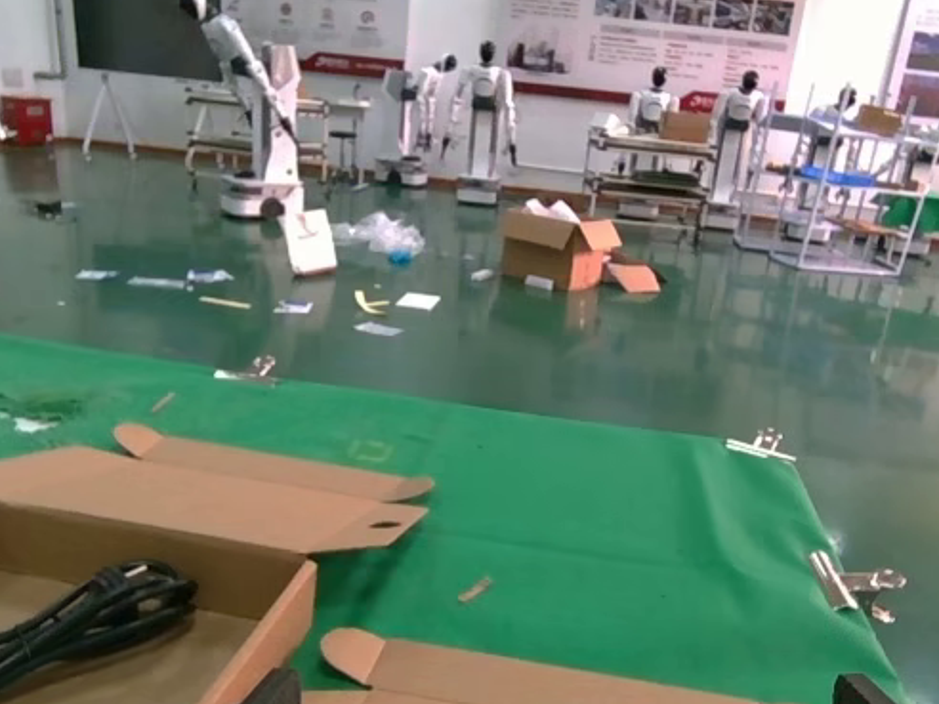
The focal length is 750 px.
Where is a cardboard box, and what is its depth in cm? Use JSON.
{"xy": [682, 126], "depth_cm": 655.1}
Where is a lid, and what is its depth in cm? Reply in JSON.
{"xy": [75, 479], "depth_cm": 57.0}
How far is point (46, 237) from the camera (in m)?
4.483
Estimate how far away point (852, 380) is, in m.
3.676
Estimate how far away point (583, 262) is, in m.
4.475
